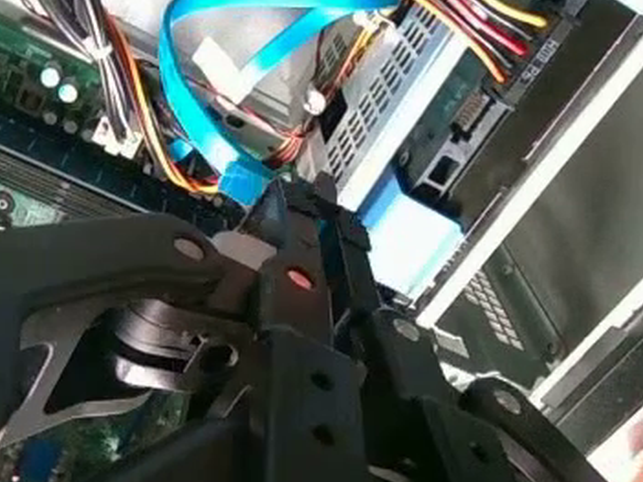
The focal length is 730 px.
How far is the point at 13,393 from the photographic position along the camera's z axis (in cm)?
7.0

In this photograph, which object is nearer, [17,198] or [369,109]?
[369,109]

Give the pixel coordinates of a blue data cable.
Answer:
[288, 39]

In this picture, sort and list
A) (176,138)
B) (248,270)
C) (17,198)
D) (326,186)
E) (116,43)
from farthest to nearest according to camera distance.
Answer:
1. (17,198)
2. (176,138)
3. (116,43)
4. (326,186)
5. (248,270)

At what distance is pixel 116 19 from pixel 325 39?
98 millimetres

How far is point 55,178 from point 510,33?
203mm

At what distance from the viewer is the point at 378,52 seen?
0.796 feet

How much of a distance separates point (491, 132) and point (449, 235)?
0.029 metres

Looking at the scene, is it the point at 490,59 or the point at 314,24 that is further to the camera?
the point at 314,24

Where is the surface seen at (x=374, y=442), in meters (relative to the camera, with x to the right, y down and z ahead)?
(0.008, 0.030, 0.108)

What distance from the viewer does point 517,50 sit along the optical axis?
17.7cm

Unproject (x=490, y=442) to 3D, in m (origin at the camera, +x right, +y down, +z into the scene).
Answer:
(0.022, 0.027, 0.097)

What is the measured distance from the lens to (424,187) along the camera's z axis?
0.200m

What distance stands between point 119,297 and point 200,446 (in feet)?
0.086

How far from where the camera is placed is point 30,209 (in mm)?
339

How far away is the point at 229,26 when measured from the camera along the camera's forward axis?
0.324m

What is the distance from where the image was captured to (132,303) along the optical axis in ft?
0.329

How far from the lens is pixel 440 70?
19.1 cm
